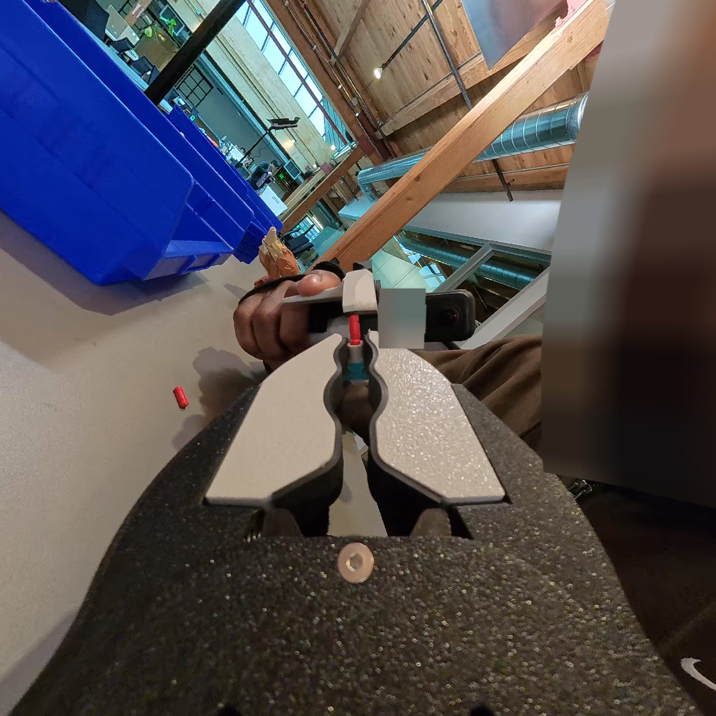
**ok so point (446, 418) and point (673, 638), which one is further away from the camera in this shot**
Probably point (673, 638).

**How much distance separates the camera from point (688, 690) in centimeters?**
Roughly 15.8 cm from the viewpoint.

**Please compute the straight-line distance between point (498, 124) and point (20, 429). [centimeters]**
Approximately 221.0 cm.

**what's the real distance point (446, 418) to point (326, 335)
[centimeters]**
That's roughly 15.2 cm.

**For this photo, is point (498, 124) or point (329, 326) closer to the camera?**
That would be point (329, 326).

**What is the distance between point (688, 690) and point (329, 326), measured point to point in centimeters?**
About 28.6 cm.

**Point (326, 335) or point (20, 429), which one's closer?**
The nearer one is point (20, 429).

